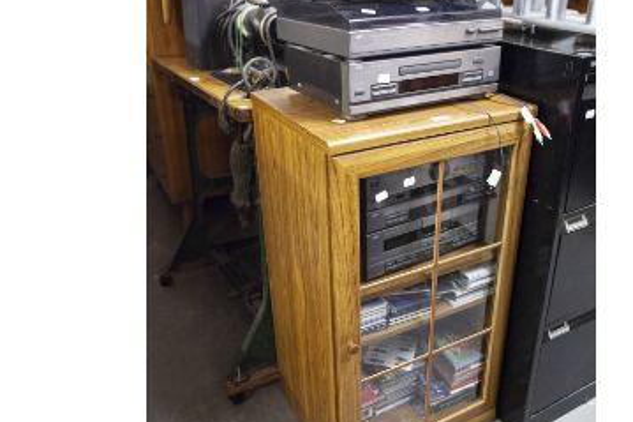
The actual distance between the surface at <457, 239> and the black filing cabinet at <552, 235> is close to 0.22 m.
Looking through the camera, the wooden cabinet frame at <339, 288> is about 1.46 m away.
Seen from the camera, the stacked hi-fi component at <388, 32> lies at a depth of 1.38 m.
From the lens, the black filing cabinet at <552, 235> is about 1.62 m away.
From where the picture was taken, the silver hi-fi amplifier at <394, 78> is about 1.43 m away.
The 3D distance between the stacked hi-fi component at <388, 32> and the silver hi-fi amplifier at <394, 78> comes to 0.10 m.
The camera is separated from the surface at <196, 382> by 2.14 m.
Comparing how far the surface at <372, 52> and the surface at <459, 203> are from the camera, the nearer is the surface at <372, 52>.
